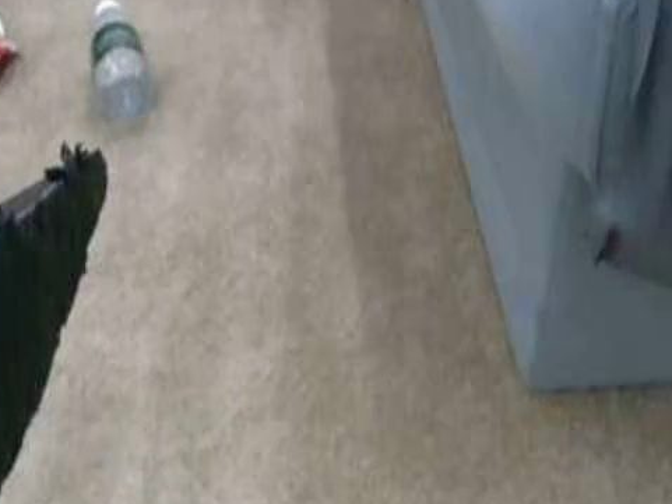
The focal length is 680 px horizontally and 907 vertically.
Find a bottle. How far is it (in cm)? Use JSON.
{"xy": [120, 70], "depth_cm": 70.2}
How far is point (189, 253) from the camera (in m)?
0.62
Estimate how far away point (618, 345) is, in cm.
49.0
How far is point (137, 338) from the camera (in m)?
0.56
